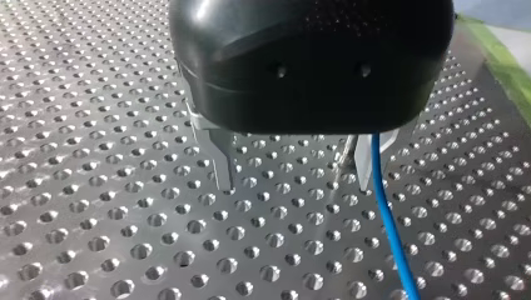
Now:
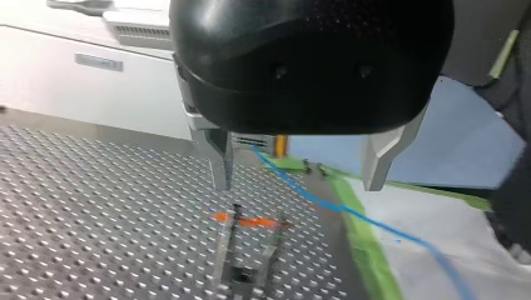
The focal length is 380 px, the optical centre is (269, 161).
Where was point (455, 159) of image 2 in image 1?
out of view
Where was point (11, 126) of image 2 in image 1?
out of view
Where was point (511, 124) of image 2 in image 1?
out of view
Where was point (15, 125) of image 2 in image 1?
out of view
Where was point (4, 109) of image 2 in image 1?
out of view
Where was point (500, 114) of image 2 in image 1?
out of view
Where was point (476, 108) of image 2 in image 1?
out of view
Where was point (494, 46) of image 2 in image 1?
out of view
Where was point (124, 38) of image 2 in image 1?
out of view
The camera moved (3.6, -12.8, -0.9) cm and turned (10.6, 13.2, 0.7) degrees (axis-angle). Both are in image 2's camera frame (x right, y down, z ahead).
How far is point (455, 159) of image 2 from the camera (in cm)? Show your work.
In image 1: out of view, so can't triangulate
Depth ≈ 81.8 cm
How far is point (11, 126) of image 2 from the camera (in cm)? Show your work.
In image 1: out of view, so can't triangulate
Depth ≈ 56.0 cm
